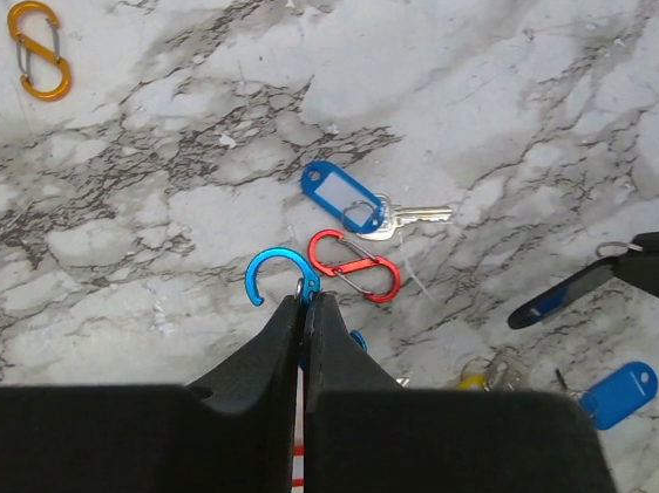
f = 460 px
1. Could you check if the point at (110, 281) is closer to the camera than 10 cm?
No.
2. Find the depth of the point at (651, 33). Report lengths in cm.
27.7
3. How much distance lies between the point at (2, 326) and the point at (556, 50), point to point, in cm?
32.8
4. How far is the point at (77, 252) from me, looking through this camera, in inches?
8.7
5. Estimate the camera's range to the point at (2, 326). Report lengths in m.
0.213
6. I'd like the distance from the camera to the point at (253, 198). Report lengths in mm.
235
